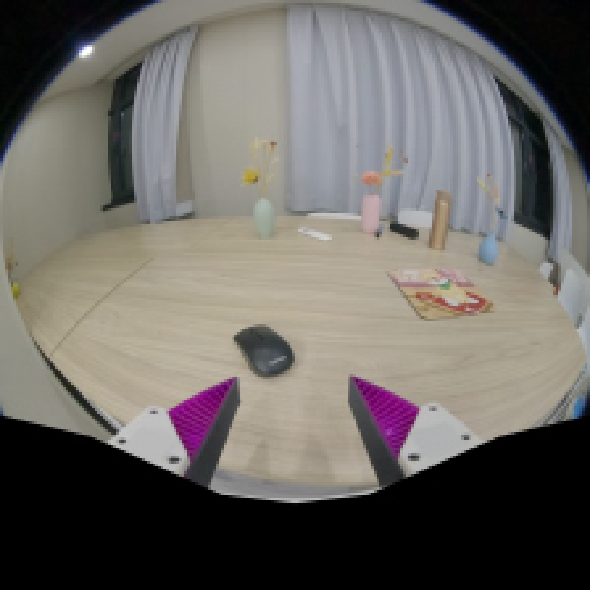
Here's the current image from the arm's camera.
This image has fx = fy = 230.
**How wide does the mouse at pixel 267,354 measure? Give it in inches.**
I'd say 2.1 inches.

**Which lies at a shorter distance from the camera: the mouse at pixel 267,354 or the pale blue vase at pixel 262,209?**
The mouse is closer to the camera.

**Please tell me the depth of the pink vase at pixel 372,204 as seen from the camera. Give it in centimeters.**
Its depth is about 74.0 centimeters.

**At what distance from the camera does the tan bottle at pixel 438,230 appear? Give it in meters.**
Somewhere near 0.664 meters.

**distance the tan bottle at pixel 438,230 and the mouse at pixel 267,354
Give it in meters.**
0.715 meters or so.

